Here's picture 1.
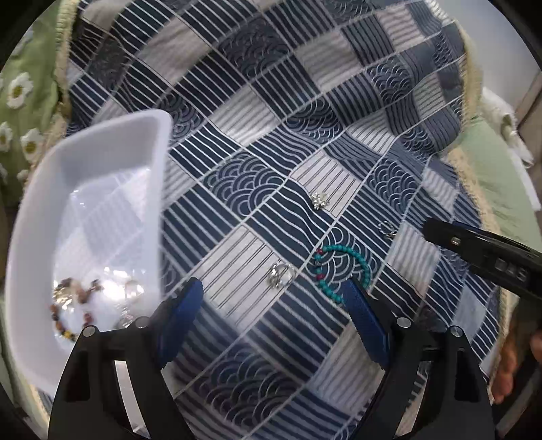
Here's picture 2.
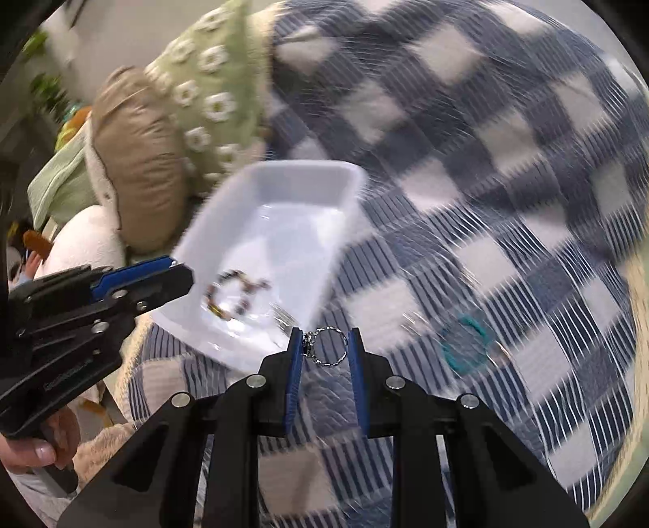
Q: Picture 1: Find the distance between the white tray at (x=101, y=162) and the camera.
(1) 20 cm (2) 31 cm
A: (1)
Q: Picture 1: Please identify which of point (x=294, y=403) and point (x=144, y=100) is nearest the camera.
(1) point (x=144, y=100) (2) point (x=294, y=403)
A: (2)
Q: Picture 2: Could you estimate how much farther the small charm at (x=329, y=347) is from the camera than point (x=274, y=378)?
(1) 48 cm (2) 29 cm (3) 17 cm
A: (3)
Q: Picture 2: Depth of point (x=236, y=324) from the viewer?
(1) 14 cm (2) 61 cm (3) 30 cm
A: (3)
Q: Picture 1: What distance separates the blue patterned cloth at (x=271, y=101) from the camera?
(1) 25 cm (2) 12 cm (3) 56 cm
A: (1)
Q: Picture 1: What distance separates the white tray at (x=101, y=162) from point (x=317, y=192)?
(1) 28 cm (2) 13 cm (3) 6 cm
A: (1)
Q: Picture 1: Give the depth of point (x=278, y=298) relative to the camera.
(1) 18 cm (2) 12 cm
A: (1)
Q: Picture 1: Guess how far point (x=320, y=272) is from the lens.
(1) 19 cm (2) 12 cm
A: (1)
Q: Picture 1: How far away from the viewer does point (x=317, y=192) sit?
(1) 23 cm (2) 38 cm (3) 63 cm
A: (1)
